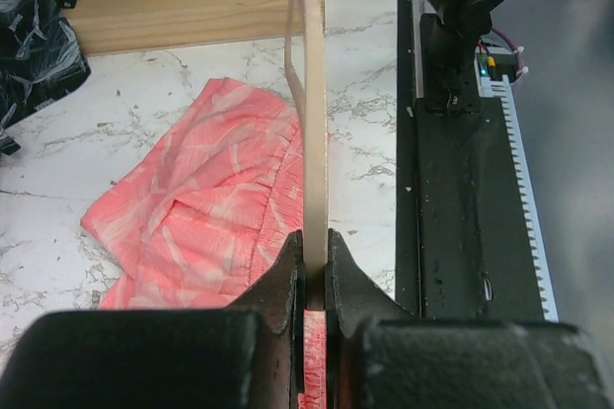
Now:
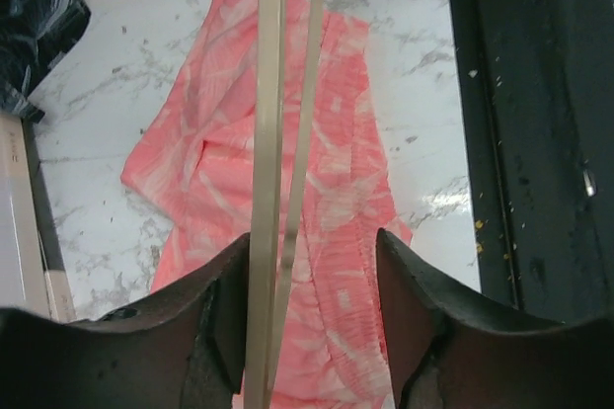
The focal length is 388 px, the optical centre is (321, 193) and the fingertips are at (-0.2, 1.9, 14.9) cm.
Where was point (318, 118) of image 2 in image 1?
[277, 200]
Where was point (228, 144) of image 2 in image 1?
[195, 208]
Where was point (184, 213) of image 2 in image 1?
[137, 262]
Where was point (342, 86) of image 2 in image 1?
[301, 178]
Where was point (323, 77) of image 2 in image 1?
[287, 168]
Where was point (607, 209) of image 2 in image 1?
[499, 314]
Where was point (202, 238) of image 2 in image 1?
[151, 287]
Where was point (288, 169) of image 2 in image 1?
[243, 238]
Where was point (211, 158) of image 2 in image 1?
[177, 217]
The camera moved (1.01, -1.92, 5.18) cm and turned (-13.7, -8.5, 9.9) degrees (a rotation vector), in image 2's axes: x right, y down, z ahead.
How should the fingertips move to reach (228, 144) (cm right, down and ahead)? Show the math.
Same point in image 1: (195, 208)
Lens distortion: small
Without the rotation = (195, 208) rotated by (13.7, 8.5, -9.9) degrees = (251, 132)
Disparity in x = 251 - 228 = 23 px
Pixels from centre = 251 - 321 = -70 px
Depth = (focal length × move right - pixels from centre × move ahead) / disparity = (388 × 1.01 - (-70) × 5.18) / 23 = (391.88 - (-362.6)) / 23 = 754.48 / 23 = 32.8 cm
Right of the camera = (x - centre x) × depth / focal length = (228 - 321) × 32.8 / 388 = -7.9 cm
Down from the camera = (y - centre y) × depth / focal length = (144 - 193) × 32.8 / 388 = -4.1 cm
From the fingertips = (right, down, depth) - fingertips = (-7.9, -4.1, 32.8) - (-0.2, 1.9, 14.9) = (-7.7, -6.0, 17.9) cm
Would closing now pinch that exact spot? no
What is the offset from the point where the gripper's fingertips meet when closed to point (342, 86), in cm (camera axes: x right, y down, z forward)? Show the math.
Same point in image 1: (301, 178)
Lens distortion: small
Without the rotation = (301, 178) rotated by (13.7, 8.5, -9.9) degrees = (348, 81)
Disparity in x = 348 - 342 = 6 px, too small to triangulate
Depth ≈ 35.3 cm
Right of the camera = (x - centre x) × depth / focal length = (342 - 321) × 35.3 / 388 = 1.9 cm
Down from the camera = (y - centre y) × depth / focal length = (86 - 193) × 35.3 / 388 = -9.7 cm
From the fingertips = (right, down, depth) - fingertips = (1.9, -9.7, 35.3) - (-0.2, 1.9, 14.9) = (2.1, -11.6, 20.4) cm
Would closing now pinch that exact spot? no
